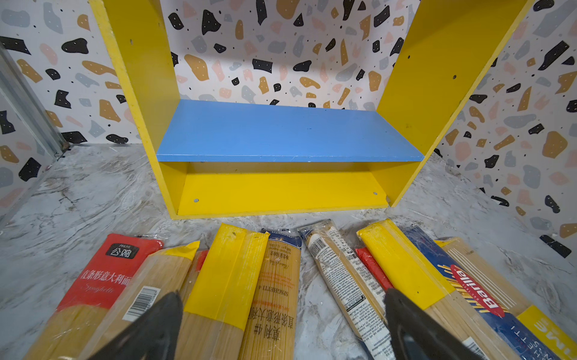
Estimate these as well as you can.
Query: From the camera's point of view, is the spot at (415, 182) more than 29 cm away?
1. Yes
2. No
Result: 1. Yes
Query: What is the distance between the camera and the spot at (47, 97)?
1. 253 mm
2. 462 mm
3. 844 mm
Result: 2. 462 mm
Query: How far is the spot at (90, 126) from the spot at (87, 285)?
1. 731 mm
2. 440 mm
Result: 2. 440 mm
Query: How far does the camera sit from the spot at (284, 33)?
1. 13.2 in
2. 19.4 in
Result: 2. 19.4 in
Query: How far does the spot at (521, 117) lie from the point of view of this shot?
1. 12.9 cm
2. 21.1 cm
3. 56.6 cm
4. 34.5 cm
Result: 3. 56.6 cm
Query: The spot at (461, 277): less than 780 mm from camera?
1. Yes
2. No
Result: 1. Yes
